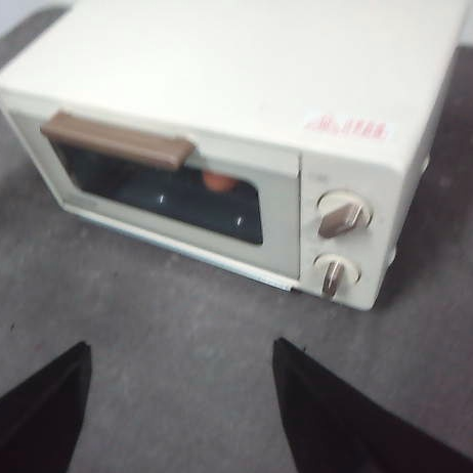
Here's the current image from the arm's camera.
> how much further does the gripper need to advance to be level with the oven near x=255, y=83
25.5 cm
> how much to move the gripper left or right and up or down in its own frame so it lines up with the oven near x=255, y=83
Right by 5.4 cm and up by 5.9 cm
